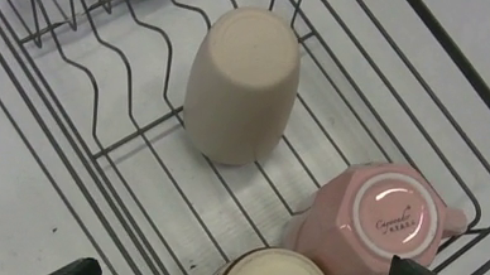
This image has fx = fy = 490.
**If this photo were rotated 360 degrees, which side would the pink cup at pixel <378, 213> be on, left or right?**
right

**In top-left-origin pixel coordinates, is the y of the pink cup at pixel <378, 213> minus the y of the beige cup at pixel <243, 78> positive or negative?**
positive

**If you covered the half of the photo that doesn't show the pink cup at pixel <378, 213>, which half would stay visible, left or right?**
right

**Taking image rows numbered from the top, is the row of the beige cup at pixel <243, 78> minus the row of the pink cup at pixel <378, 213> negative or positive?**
negative

